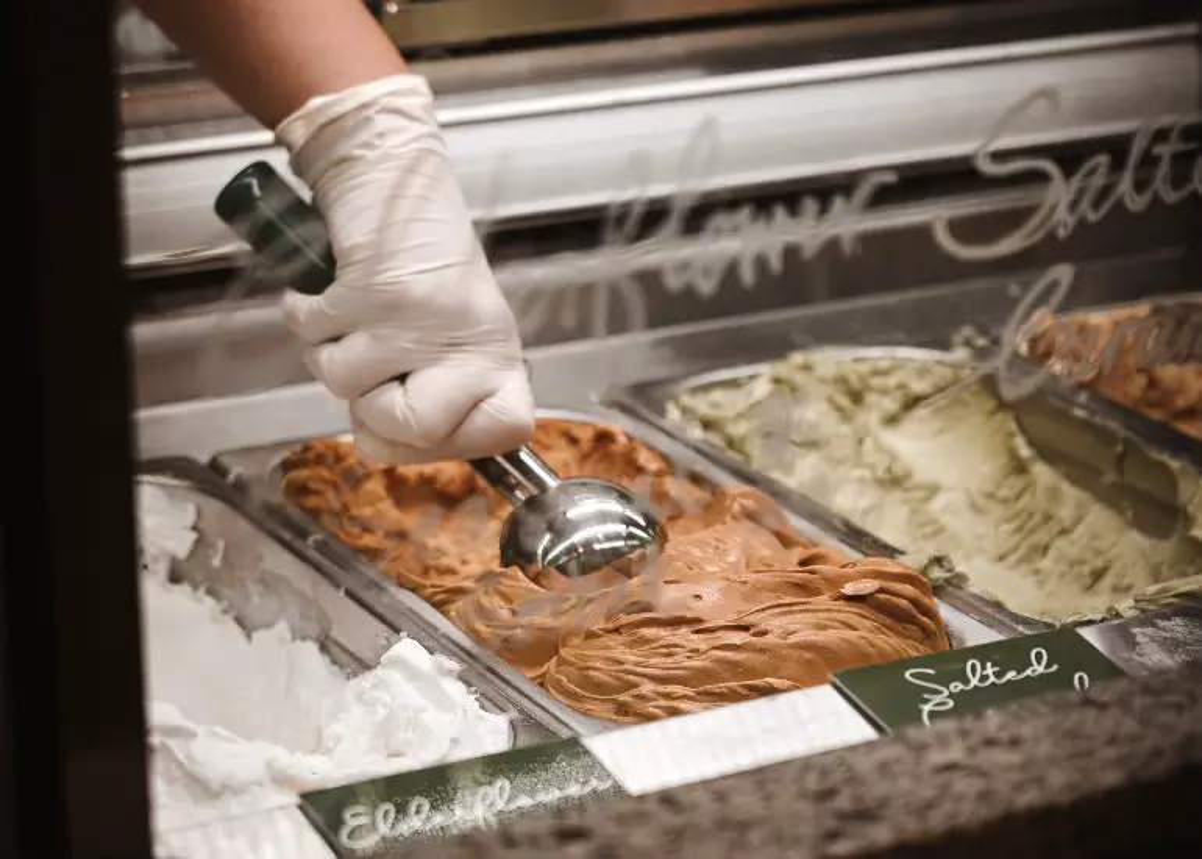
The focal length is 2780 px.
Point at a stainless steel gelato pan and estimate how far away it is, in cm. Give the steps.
Position in the image: (408, 605)
Edge pixels: (214, 461), (995, 636)
Apparent size = sqrt((995 - 214)^2 + (636 - 461)^2) = 800 px
True size: about 31.7 cm
Depth = focal length * true size / apparent size = 2780 * 31.7 / 800 = 110.2 cm
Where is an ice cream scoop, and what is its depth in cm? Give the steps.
Position in the image: (517, 474)
Edge pixels: (230, 180), (614, 561)
Apparent size = sqrt((614 - 230)^2 + (561 - 180)^2) = 541 px
True size: about 20.7 cm
Depth = focal length * true size / apparent size = 2780 * 20.7 / 541 = 106.4 cm
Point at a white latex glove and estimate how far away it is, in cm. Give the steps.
Position in the image: (405, 285)
Edge pixels: (348, 91), (455, 456)
Apparent size = sqrt((455 - 348)^2 + (456 - 91)^2) = 380 px
True size: about 14.4 cm
Depth = focal length * true size / apparent size = 2780 * 14.4 / 380 = 105.3 cm
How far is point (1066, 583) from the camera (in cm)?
115.2
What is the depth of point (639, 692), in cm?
97.8
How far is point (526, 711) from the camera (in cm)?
96.4
